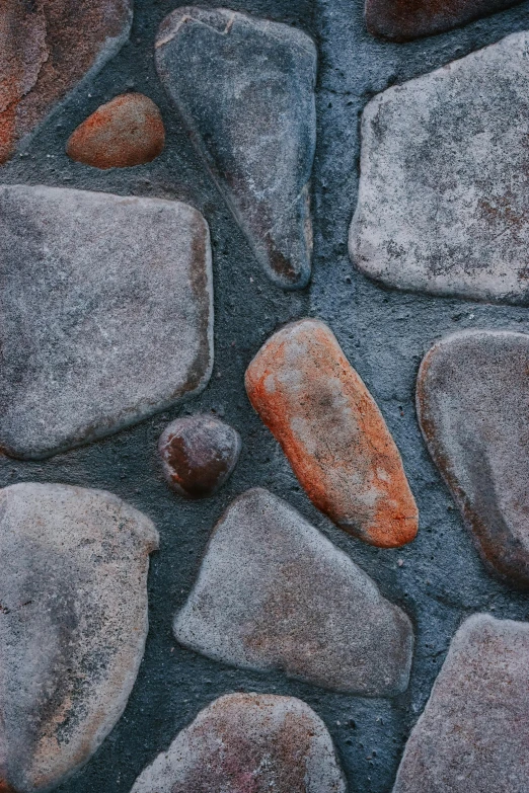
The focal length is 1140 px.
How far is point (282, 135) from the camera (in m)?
0.98
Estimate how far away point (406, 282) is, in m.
0.98
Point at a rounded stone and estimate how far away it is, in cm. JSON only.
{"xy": [120, 134], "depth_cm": 98.4}
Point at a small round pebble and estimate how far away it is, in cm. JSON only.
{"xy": [199, 455], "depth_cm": 98.3}
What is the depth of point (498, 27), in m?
0.97
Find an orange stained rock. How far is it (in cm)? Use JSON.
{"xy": [332, 434], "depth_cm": 97.8}
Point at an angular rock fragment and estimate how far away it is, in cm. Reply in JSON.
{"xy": [249, 123], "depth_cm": 97.5}
